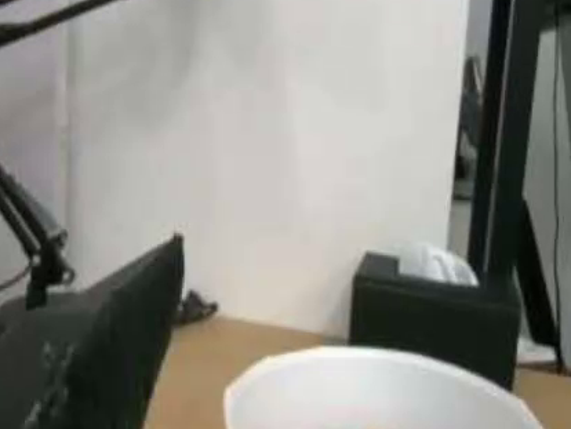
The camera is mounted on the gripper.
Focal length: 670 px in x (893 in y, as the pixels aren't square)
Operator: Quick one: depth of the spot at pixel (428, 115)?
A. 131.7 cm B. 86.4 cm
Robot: B. 86.4 cm
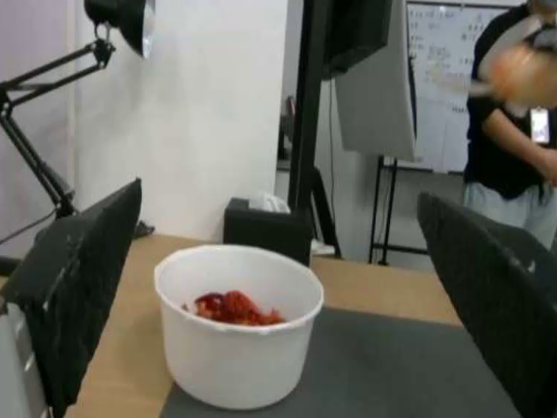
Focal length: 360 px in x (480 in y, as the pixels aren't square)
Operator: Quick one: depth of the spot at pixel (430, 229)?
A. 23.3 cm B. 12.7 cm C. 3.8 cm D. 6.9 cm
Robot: B. 12.7 cm
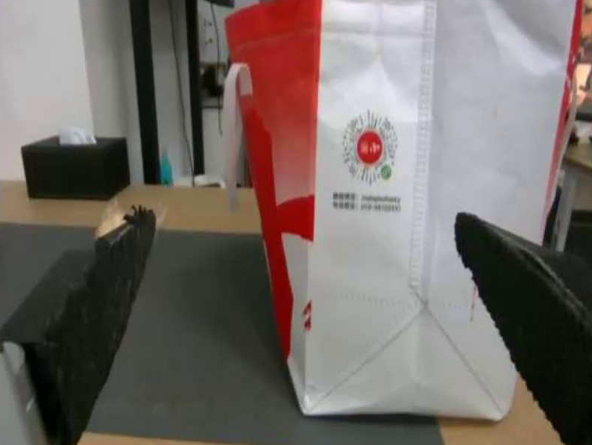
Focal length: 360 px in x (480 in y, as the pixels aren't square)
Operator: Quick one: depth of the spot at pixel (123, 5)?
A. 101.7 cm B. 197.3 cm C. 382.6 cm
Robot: A. 101.7 cm
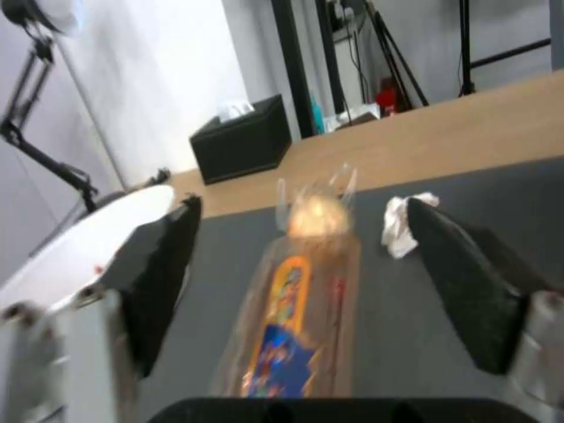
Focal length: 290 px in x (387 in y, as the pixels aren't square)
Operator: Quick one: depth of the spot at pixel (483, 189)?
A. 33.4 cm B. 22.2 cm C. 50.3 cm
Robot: A. 33.4 cm
